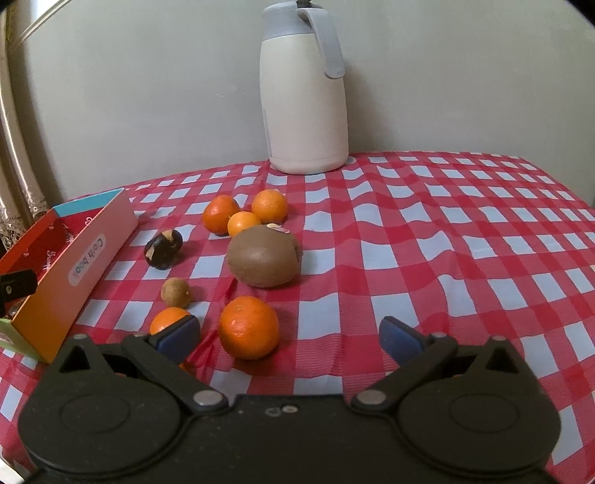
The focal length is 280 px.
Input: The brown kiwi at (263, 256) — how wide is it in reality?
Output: It's about 5.8 cm across.
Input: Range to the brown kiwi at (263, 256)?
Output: Around 20.0 cm.
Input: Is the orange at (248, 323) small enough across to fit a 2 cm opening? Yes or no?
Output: No
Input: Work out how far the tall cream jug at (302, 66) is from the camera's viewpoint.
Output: Depth: 30.7 cm.
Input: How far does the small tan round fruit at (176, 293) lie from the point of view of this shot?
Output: 19.6 cm from the camera.
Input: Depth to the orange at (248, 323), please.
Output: About 15.4 cm.
